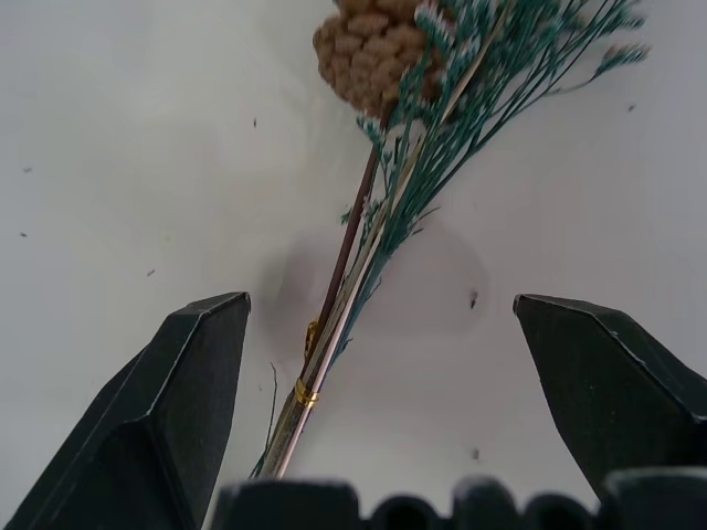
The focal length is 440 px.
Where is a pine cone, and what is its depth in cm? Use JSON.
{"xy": [367, 44], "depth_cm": 10.7}
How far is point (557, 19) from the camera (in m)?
0.11
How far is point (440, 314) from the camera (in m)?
0.13
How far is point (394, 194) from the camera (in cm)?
11.2
